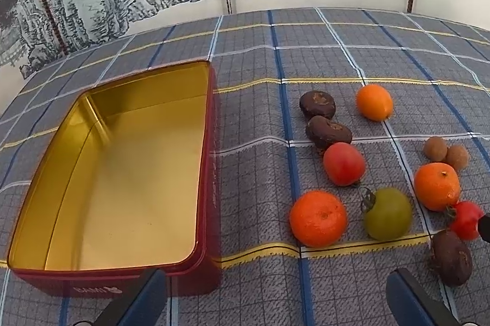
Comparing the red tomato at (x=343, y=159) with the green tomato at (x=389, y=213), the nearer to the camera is the green tomato.
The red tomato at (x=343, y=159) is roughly 3.0 cm across.
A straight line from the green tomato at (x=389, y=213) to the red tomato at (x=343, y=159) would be 5.6 cm long.
